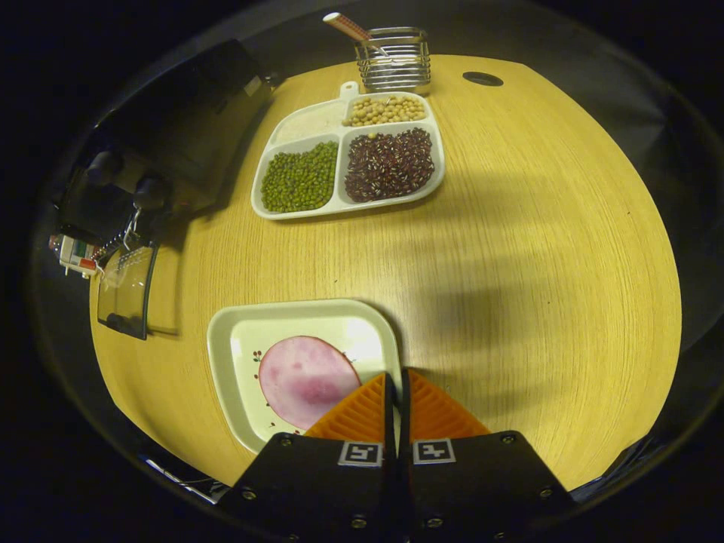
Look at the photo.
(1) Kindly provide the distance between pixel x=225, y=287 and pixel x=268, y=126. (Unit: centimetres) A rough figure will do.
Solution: About 22 centimetres.
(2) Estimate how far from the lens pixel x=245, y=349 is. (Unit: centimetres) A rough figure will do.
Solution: 16 centimetres from the camera.
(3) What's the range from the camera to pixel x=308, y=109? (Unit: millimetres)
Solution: Its depth is about 199 millimetres.
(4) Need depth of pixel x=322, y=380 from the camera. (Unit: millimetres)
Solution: Maybe 140 millimetres.
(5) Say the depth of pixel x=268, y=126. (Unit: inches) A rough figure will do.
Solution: Roughly 9 inches from the viewpoint.
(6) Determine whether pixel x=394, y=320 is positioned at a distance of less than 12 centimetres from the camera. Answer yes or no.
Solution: no
